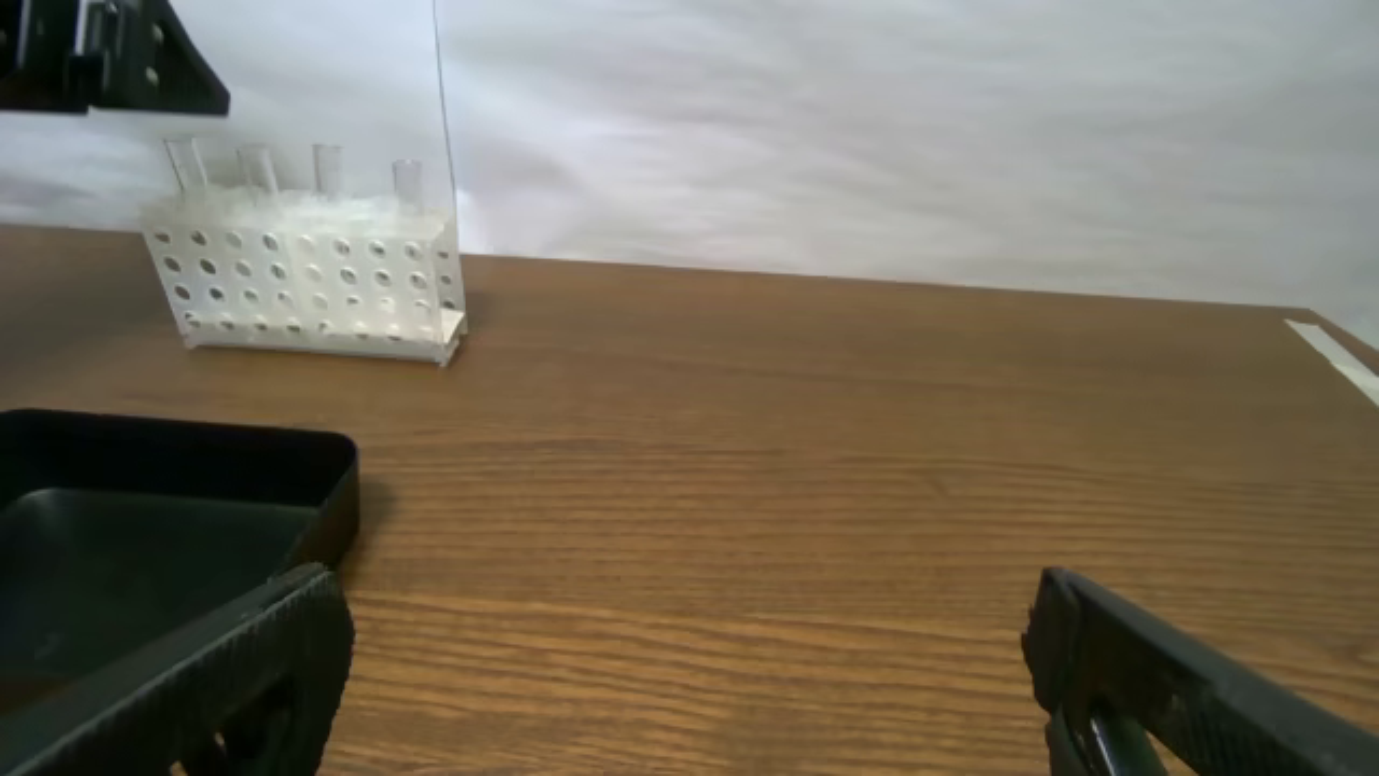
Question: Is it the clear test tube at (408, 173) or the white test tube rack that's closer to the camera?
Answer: The white test tube rack

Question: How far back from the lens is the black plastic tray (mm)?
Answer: 316 millimetres

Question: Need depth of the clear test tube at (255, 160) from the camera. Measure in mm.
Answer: 580 millimetres

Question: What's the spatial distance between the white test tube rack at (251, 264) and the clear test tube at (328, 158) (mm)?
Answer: 185 millimetres

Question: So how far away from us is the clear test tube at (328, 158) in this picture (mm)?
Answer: 574 millimetres

